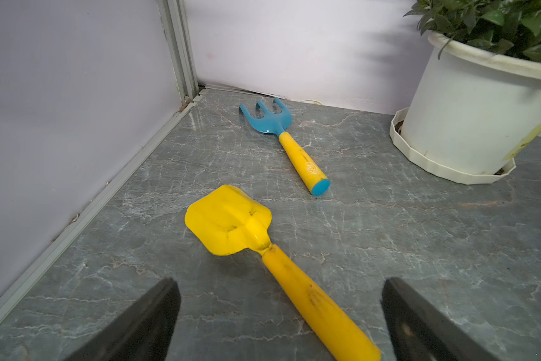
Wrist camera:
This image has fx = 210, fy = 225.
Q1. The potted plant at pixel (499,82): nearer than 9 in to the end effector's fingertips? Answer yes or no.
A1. No.

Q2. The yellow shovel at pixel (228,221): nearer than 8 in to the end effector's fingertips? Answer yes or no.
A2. Yes.

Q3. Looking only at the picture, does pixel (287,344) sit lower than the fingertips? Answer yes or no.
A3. Yes.

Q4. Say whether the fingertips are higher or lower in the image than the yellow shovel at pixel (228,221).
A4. Lower.

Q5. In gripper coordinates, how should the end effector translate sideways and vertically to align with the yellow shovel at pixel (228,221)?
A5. Left: 1.8 in; down: 1.7 in.

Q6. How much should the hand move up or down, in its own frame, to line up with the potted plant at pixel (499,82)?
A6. Up: 2.5 in.

